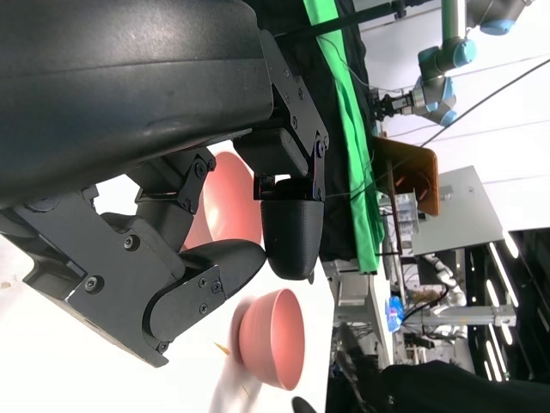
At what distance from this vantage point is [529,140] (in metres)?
1.962

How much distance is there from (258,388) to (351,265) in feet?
2.532

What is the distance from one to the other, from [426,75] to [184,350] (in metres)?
1.332

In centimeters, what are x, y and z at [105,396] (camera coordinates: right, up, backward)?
(-12.0, -13.0, -23.2)

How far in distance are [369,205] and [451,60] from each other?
1.987 ft

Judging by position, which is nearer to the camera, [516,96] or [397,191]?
[397,191]

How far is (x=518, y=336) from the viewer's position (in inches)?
141.66

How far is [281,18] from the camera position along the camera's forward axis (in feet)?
2.753

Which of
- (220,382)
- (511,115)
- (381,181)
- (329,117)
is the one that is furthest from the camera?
(511,115)

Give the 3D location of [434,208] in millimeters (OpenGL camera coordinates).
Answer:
(523, -8, -1150)

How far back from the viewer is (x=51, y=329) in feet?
0.668

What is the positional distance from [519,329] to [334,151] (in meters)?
3.847

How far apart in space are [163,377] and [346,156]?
800 millimetres

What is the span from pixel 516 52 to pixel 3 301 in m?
2.248

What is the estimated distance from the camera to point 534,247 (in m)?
3.554

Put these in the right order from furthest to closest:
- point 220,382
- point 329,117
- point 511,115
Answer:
point 511,115, point 329,117, point 220,382

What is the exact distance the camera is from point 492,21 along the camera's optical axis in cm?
152.2

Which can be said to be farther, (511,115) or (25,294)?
(511,115)

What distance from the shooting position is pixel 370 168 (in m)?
1.142

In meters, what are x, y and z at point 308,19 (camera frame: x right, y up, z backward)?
(0.071, 0.468, -0.846)

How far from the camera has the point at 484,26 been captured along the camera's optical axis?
155.1 centimetres

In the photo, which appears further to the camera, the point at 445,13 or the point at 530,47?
the point at 530,47

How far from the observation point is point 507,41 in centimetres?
172.5
